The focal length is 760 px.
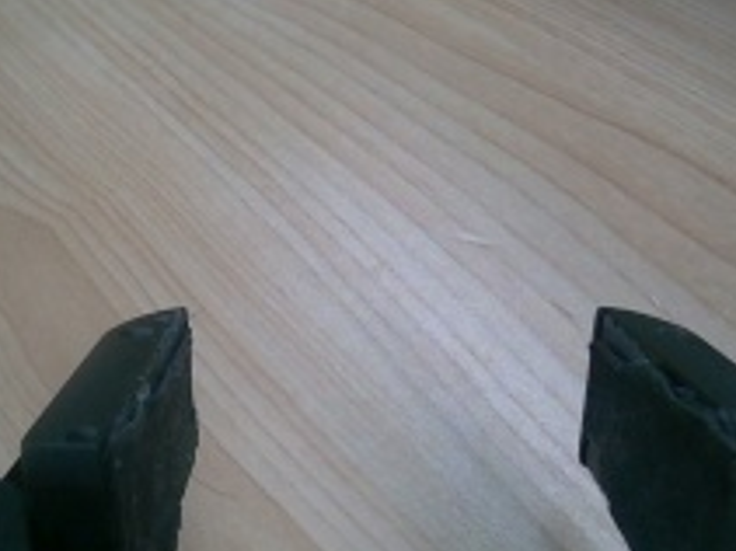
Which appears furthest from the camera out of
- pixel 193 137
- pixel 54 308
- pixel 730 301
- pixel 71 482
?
pixel 193 137

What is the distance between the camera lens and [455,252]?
0.553 ft

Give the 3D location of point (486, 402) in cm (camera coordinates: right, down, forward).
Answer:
(2.3, 2.5, 14.9)

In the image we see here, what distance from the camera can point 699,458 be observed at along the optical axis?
2.93 inches

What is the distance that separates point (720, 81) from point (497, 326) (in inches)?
3.22

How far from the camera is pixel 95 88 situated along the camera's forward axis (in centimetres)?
21.8

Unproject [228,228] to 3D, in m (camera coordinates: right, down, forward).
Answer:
(-0.034, -0.011, 0.182)

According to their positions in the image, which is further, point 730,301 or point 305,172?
point 305,172

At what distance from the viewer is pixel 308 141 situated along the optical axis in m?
0.193

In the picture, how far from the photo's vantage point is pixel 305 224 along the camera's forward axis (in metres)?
0.180

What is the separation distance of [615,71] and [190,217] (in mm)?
109

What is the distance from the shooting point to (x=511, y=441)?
0.144 metres

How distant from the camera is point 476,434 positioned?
0.146 meters

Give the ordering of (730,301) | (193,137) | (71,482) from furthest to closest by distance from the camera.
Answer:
(193,137), (730,301), (71,482)

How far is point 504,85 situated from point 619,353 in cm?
11.7

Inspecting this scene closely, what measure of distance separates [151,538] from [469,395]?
0.085 meters

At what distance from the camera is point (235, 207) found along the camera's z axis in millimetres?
186

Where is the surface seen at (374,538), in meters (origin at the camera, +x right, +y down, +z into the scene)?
(0.001, 0.049, 0.137)

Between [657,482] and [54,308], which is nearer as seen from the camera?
[657,482]

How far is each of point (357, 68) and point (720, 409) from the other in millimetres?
152

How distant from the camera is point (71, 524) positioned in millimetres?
66

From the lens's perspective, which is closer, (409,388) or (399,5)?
(409,388)
